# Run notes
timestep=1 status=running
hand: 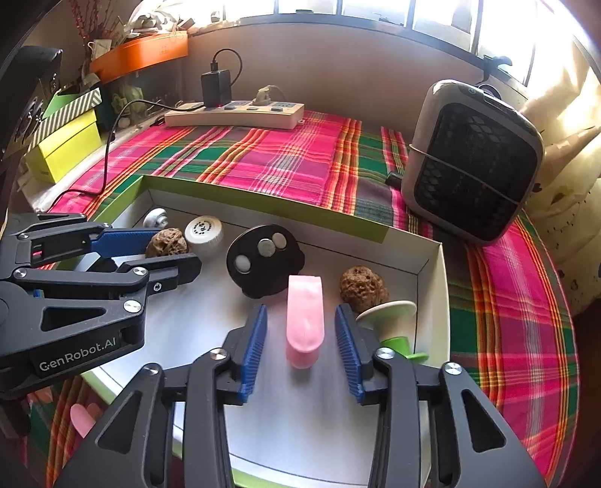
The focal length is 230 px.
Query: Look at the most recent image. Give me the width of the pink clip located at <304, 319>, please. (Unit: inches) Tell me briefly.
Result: The physical width of the pink clip located at <304, 319> comes out to 0.7 inches.
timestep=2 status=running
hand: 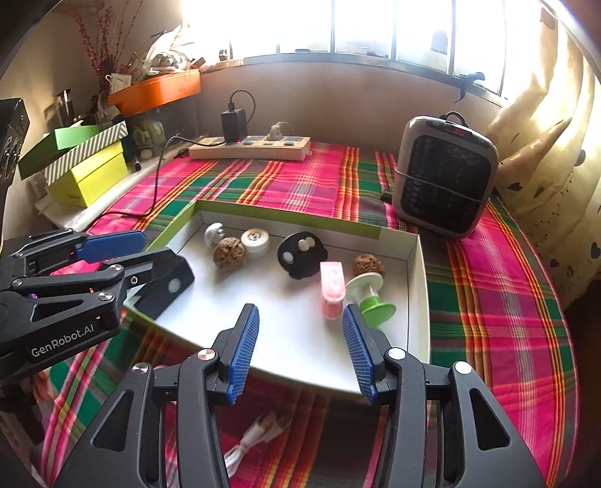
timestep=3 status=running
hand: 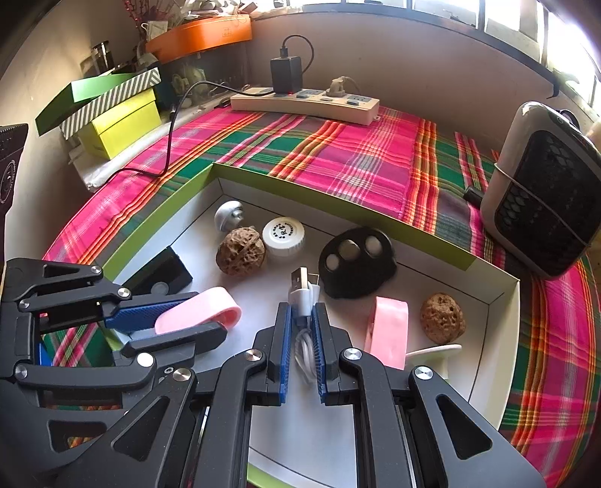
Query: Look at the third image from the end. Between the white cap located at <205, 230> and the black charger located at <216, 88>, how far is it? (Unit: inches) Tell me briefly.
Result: The black charger located at <216, 88> and the white cap located at <205, 230> are 12.1 inches apart.
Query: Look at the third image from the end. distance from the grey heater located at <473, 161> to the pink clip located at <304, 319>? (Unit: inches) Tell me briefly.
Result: Straight-line distance, the grey heater located at <473, 161> to the pink clip located at <304, 319>: 6.6 inches.
